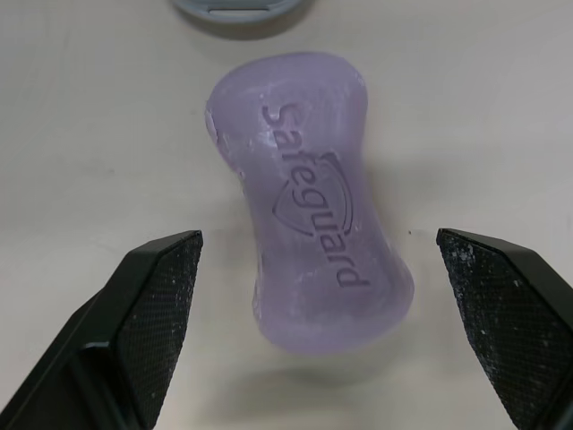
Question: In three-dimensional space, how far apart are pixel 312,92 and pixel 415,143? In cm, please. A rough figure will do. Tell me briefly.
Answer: From pixel 312,92 to pixel 415,143 it is 4 cm.

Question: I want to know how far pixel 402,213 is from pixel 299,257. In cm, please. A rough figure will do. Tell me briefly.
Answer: Pixel 402,213 and pixel 299,257 are 4 cm apart.

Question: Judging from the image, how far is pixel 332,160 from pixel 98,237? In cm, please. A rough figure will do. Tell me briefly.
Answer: The segment joining pixel 332,160 and pixel 98,237 has a length of 7 cm.

